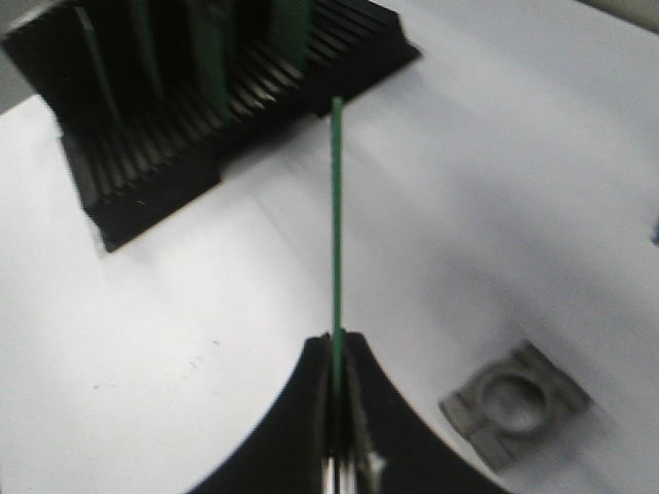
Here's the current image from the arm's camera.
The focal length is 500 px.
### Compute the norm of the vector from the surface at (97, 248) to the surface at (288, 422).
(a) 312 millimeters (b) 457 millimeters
(a) 312 millimeters

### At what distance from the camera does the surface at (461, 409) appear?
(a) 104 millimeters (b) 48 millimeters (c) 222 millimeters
(c) 222 millimeters

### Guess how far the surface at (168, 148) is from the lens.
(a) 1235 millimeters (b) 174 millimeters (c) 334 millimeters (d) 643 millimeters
(c) 334 millimeters

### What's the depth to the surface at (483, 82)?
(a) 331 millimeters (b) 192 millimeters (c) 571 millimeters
(a) 331 millimeters

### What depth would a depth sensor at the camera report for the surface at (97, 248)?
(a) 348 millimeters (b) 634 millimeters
(a) 348 millimeters

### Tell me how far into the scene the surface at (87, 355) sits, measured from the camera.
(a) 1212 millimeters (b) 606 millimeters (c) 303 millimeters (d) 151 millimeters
(c) 303 millimeters

